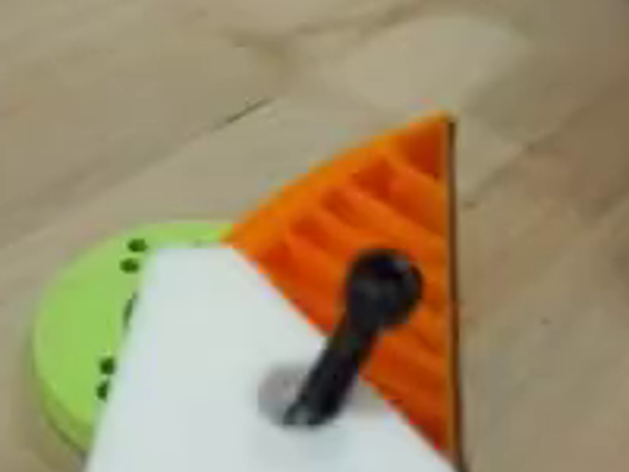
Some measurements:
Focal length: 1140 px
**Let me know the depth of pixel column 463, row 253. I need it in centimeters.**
around 41 centimetres

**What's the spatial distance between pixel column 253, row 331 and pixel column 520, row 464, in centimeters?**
around 20 centimetres

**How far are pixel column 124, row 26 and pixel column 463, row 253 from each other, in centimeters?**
around 19 centimetres

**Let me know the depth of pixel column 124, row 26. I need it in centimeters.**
around 50 centimetres

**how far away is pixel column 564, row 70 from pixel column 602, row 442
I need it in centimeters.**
around 20 centimetres

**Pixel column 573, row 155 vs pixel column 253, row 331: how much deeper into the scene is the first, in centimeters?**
around 29 centimetres

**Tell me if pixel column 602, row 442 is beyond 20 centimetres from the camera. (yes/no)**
yes

